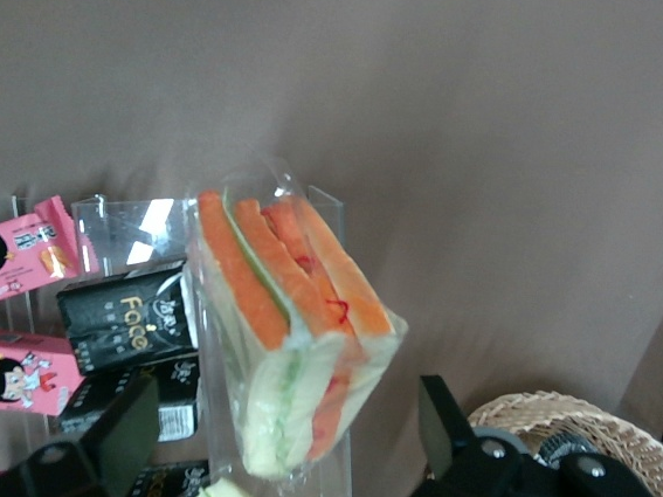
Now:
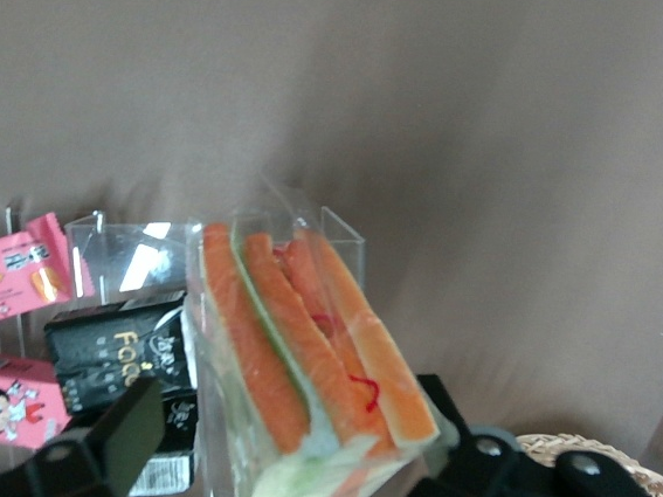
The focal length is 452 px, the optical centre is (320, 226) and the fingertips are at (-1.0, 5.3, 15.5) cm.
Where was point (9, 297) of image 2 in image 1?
[21, 274]
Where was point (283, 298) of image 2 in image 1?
[269, 245]
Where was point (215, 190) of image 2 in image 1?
[208, 172]
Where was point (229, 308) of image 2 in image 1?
[222, 252]
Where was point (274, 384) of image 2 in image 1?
[260, 304]
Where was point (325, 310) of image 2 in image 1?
[305, 254]
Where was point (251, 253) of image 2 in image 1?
[241, 212]
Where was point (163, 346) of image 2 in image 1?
[165, 309]
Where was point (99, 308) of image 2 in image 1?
[105, 278]
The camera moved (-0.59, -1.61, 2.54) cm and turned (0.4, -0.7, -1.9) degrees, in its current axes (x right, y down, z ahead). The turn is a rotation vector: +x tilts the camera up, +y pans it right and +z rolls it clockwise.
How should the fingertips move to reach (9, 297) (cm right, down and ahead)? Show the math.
In image 1: (21, 274)
Lens distortion: small
Corrected for the turn = (21, 274) rotated by (-0.4, 0.7, 1.9) degrees = (27, 267)
Shift in y = 267 - 297 = -30 px
Pixels from centre = 267 - 226 = 41 px
Depth = (focal length * move down - pixels from centre * move ahead) / shift = (452 * (-1.61) - 41 * 2.54) / (-30) = (-727.72 - 104.14) / (-30) = -831.86 / (-30) = 27.7 cm
Right of the camera ~ -19.3 cm
Down from the camera ~ 4.4 cm
From the fingertips = (right, down, depth) - fingertips = (-19.3, 4.4, 27.7) - (-1.0, 5.3, 15.5) = (-18.3, -0.9, 12.2) cm
Would the fingertips close on that exact spot? no
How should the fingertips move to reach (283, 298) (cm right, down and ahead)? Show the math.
In image 1: (269, 245)
Lens distortion: small
Corrected for the turn = (269, 245) rotated by (-0.4, 0.7, 1.9) degrees = (274, 247)
Shift in y = 247 - 298 = -51 px
Pixels from centre = 247 - 226 = 21 px
Depth = (focal length * move down - pixels from centre * move ahead) / shift = (452 * (-1.61) - 21 * 2.54) / (-51) = (-727.72 - 53.34) / (-51) = -781.06 / (-51) = 15.3 cm
Right of the camera = (x - centre x) * depth / focal length = (283 - 320) * 15.3 / 452 = -1.3 cm
Down from the camera = (y - centre y) * depth / focal length = (298 - 226) * 15.3 / 452 = 2.4 cm
From the fingertips = (right, down, depth) - fingertips = (-1.3, 2.4, 15.3) - (-1.0, 5.3, 15.5) = (-0.3, -2.9, -0.2) cm
Would the fingertips close on that exact spot? no
